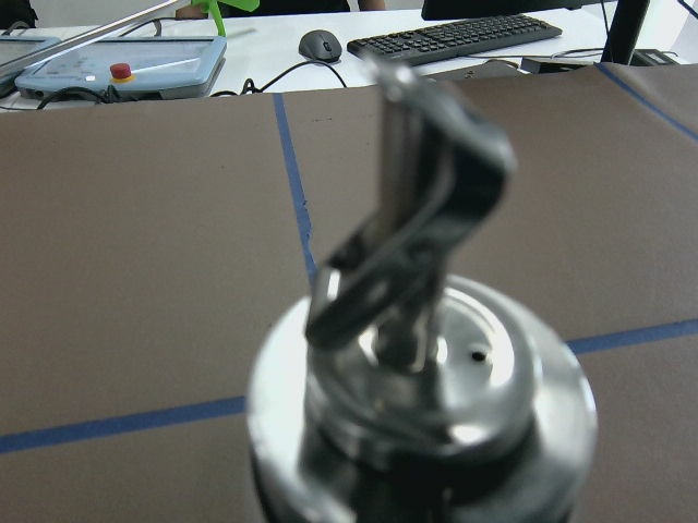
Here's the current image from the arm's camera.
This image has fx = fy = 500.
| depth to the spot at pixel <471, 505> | 16.4 cm |
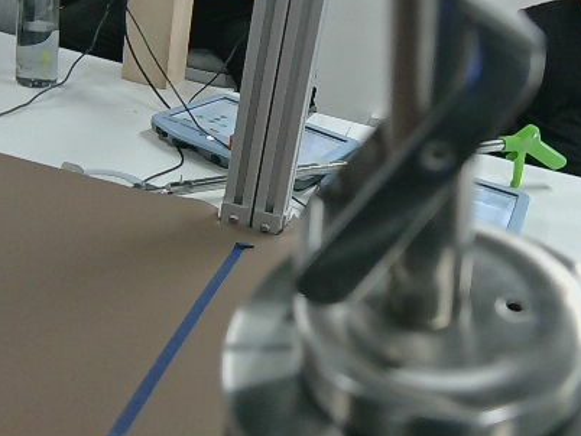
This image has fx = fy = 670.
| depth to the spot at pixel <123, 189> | 72.0 cm |
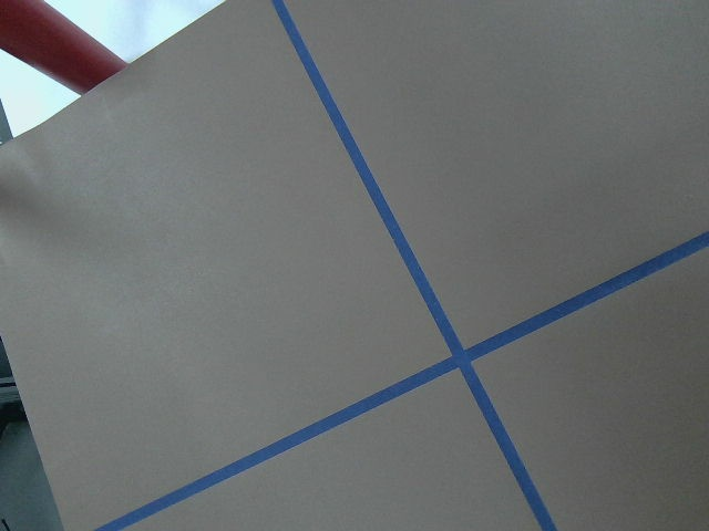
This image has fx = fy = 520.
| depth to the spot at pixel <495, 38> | 43.3 cm |
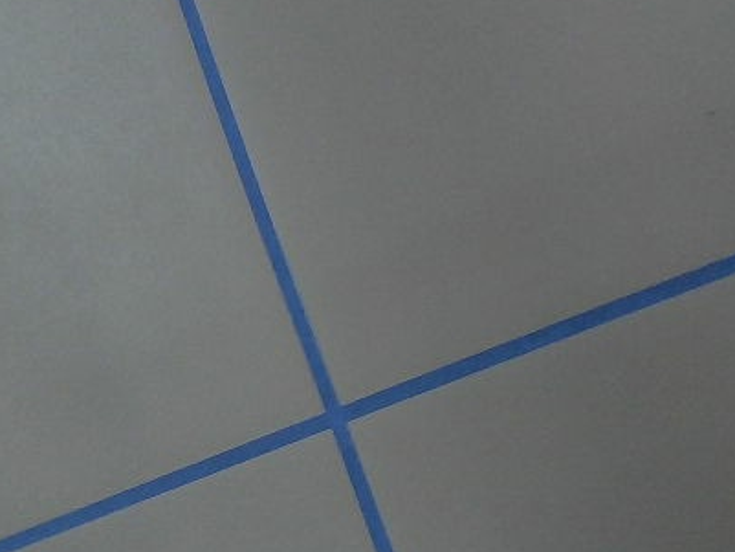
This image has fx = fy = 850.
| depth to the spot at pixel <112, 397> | 54.2 cm |
